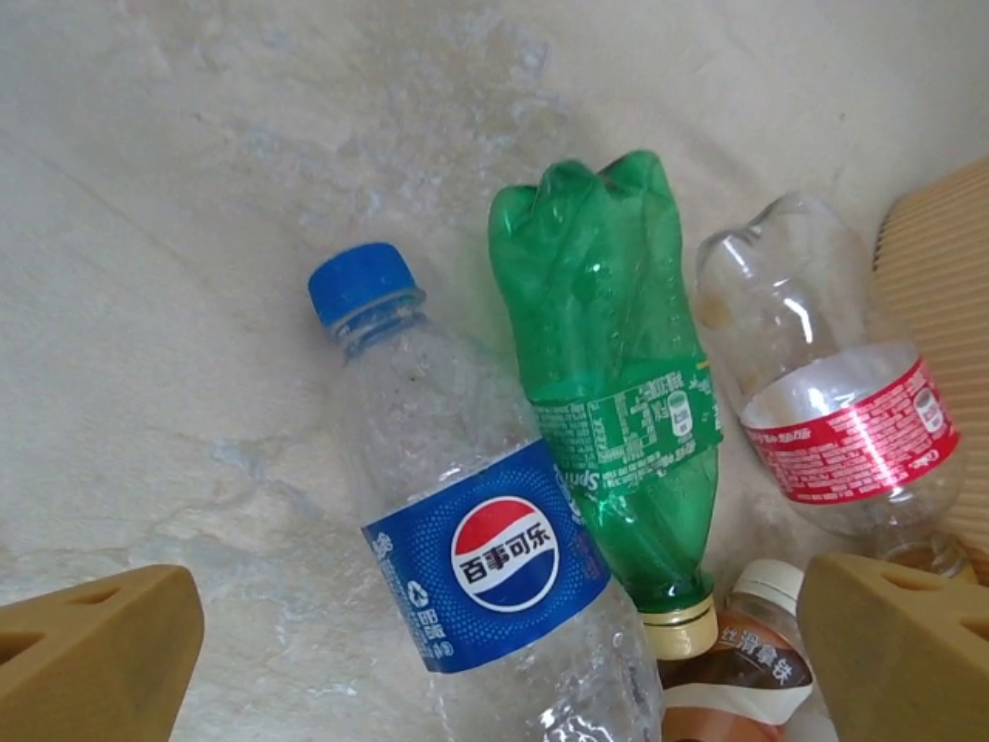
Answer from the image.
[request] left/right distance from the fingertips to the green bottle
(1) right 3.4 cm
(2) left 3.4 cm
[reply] 1
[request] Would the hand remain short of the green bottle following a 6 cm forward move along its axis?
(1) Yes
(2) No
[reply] 1
